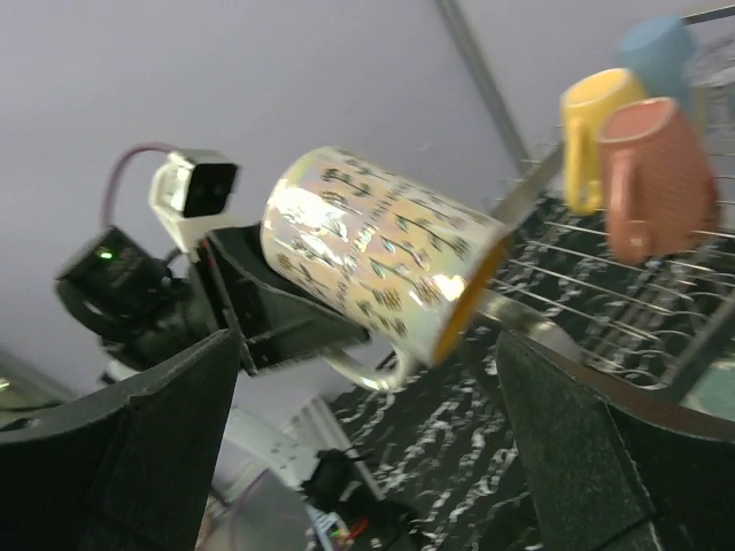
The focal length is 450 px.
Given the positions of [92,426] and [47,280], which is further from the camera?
[47,280]

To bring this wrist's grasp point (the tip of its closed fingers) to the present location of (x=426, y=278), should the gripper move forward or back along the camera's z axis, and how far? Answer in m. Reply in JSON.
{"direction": "forward", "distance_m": 0.046}

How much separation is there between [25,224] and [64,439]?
2.659 feet

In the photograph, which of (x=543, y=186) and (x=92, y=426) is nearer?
(x=92, y=426)

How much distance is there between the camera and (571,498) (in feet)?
0.310

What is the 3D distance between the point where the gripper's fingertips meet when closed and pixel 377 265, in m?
0.062

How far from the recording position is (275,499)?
88.5 cm

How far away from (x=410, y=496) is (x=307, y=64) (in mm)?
760

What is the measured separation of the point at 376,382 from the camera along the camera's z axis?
26.5cm

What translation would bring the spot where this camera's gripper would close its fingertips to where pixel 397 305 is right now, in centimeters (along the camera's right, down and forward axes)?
(1.3, -0.8, 5.4)

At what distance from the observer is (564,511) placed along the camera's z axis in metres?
0.098

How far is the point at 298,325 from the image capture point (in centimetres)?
27.7

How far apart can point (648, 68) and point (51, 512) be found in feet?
1.647

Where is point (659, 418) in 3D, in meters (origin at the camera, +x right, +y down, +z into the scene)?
(0.048, 0.023, 0.074)

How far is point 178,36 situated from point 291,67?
0.605 ft

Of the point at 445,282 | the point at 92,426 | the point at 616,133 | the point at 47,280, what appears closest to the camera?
the point at 92,426

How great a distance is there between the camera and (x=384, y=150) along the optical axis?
91.5 centimetres

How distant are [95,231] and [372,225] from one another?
70.4 centimetres

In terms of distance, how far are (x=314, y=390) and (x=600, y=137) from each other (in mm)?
840

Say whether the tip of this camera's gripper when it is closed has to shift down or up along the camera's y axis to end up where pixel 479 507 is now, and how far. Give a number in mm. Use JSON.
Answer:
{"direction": "down", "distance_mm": 311}

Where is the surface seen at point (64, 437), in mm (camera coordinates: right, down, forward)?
(-45, 23, 65)

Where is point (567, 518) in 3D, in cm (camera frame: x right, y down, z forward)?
(4.2, 5.1, 9.6)

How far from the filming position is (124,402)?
0.085m

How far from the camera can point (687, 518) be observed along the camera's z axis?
0.062 meters

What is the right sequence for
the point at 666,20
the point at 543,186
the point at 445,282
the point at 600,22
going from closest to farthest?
the point at 445,282, the point at 666,20, the point at 543,186, the point at 600,22

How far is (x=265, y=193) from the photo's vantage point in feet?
2.756

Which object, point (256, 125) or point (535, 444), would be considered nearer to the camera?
point (535, 444)
